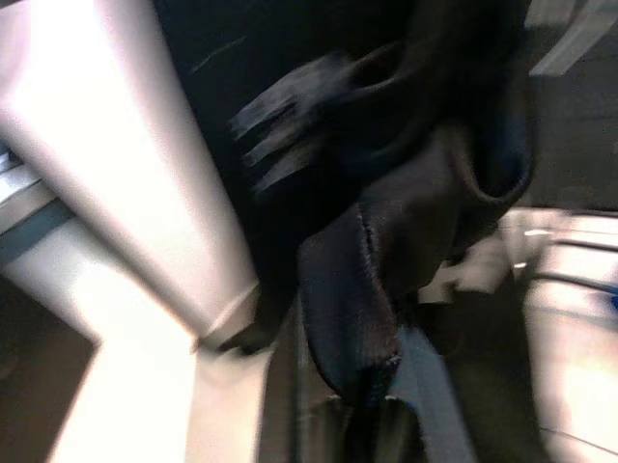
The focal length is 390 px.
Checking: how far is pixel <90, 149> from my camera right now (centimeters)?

88.1cm

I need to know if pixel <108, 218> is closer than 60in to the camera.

yep

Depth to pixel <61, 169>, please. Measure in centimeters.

86.0cm

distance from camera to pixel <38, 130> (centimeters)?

84.4cm

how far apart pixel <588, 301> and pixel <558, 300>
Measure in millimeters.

56mm

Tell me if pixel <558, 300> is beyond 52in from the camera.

nope

